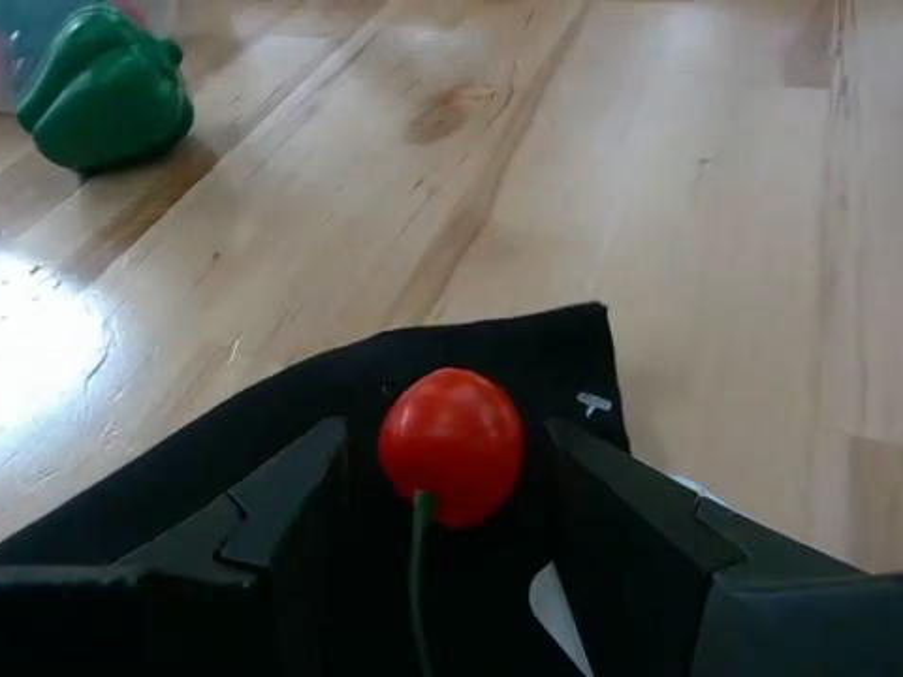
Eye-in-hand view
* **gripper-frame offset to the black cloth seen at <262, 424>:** 36 mm to the left, 1 mm up and 9 mm forward.
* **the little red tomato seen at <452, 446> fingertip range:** 18 mm.
